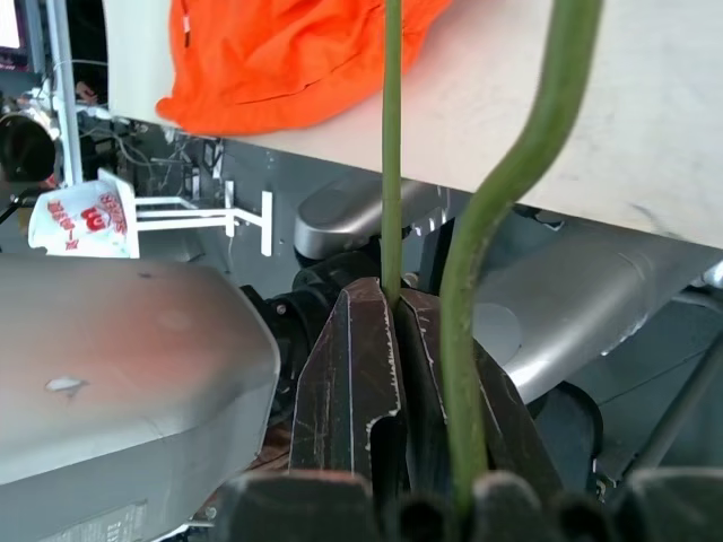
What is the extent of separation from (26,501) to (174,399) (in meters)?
0.067

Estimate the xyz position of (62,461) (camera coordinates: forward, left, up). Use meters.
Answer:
(0.183, 0.123, -0.080)

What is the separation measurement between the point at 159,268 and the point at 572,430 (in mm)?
473

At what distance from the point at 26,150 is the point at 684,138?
1.527ft

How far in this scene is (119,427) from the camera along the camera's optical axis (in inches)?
7.85

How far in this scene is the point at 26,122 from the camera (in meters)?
0.391

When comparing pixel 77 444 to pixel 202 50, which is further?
pixel 202 50

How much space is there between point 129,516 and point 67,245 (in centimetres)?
153.7

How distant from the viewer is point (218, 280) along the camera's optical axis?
0.319 metres

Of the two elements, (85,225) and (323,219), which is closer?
(323,219)

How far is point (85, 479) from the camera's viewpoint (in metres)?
0.193

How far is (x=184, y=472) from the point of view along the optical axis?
0.759 feet

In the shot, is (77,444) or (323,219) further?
(323,219)

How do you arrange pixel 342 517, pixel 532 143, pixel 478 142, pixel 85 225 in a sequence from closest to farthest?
1. pixel 342 517
2. pixel 532 143
3. pixel 478 142
4. pixel 85 225

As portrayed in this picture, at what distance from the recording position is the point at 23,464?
0.174 metres

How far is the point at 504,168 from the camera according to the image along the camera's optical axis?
0.064 meters

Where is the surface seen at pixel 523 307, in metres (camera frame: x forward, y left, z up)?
(0.313, -0.118, -0.026)

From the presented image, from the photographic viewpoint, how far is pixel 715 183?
0.122 m

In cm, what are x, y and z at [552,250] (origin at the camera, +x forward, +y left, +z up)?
(34.2, -15.2, 1.6)

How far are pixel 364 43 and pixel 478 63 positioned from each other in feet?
0.235

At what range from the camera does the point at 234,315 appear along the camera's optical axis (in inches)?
11.27

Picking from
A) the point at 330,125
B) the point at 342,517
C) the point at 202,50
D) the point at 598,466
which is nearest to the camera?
the point at 342,517

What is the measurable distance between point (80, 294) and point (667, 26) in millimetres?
283
